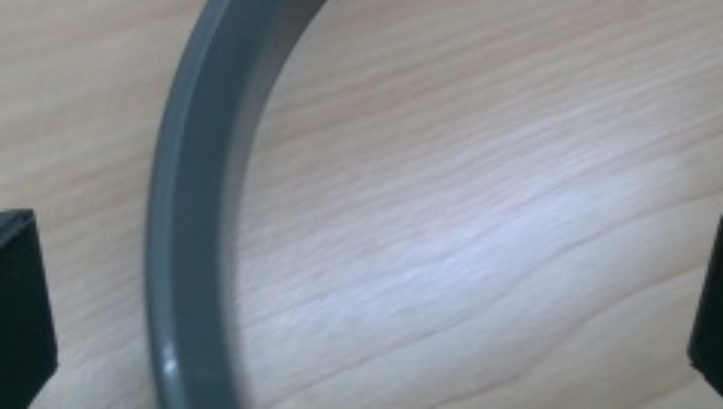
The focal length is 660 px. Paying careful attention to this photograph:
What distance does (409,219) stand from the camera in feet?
0.450

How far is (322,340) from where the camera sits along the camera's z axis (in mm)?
126

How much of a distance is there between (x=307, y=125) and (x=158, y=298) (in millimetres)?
56

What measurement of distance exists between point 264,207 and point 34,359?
61 mm

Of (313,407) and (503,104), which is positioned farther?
(503,104)

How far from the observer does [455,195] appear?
14.0 centimetres

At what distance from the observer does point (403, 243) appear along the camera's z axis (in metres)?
0.135

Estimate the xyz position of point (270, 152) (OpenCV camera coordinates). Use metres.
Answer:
(-0.020, -0.011, 0.141)

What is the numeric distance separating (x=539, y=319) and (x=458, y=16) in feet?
0.243

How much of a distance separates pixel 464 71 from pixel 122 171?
0.259 ft

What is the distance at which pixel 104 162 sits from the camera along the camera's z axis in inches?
5.47

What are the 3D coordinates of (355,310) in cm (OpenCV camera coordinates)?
(-0.1, 2.1, 12.8)

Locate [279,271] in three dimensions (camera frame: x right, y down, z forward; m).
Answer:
(-0.016, 0.013, 0.131)

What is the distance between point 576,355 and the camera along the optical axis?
5.03 inches

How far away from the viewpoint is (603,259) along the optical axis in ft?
0.447

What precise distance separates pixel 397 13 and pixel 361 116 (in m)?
0.029

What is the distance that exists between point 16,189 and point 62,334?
0.034 metres

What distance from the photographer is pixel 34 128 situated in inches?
5.54

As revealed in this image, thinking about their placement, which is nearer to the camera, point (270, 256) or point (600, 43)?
point (270, 256)

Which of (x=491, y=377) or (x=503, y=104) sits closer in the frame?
(x=491, y=377)

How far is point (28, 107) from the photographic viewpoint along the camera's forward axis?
14.3cm
